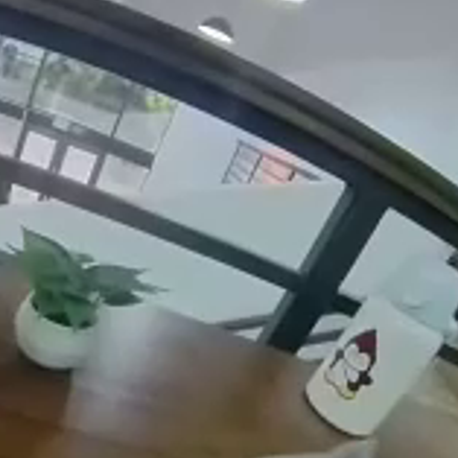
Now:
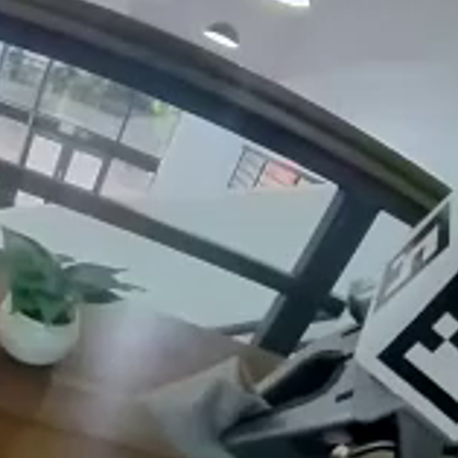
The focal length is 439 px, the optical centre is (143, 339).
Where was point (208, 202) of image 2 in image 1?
[206, 197]
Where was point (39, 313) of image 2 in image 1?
[65, 317]
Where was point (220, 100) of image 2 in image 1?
[225, 96]
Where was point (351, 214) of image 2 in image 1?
[359, 212]
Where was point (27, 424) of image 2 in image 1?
[51, 430]
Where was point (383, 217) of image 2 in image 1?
[391, 214]
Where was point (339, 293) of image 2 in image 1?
[348, 290]
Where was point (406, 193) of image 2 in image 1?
[416, 192]
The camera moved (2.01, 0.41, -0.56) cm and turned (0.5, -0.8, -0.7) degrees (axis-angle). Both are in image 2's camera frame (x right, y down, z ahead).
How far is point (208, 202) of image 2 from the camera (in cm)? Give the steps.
In image 1: (206, 197)
Lens distortion: small
Corrected for the turn = (206, 197) rotated by (-0.5, 0.8, 0.7) degrees = (214, 202)
Shift in x = 214 - 208 = 6 px, too small to triangulate
Estimated depth ≈ 62.3 cm
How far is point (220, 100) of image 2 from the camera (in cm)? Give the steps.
In image 1: (225, 96)
Lens distortion: too large to triangulate
Estimated depth ≈ 49.4 cm
